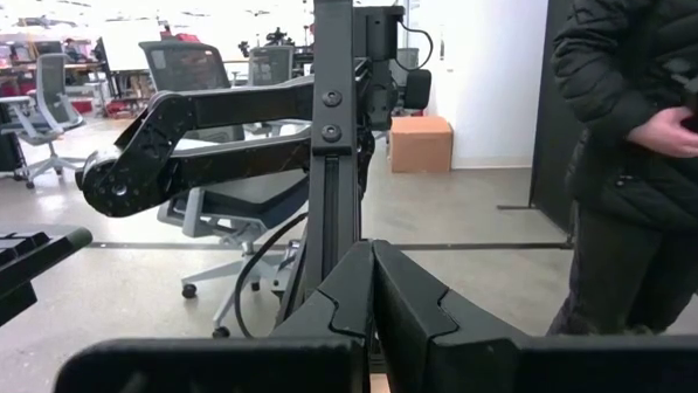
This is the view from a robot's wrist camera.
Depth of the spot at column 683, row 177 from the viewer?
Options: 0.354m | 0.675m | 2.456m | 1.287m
0.675m
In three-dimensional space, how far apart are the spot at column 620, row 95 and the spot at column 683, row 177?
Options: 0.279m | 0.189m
0.189m
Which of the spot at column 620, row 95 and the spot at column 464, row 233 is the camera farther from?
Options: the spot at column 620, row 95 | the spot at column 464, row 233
the spot at column 464, row 233
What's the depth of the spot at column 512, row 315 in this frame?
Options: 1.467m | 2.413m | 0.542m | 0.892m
1.467m
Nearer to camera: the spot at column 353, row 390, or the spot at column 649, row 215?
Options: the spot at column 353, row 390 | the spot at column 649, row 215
the spot at column 353, row 390
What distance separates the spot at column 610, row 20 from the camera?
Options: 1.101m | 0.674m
0.674m
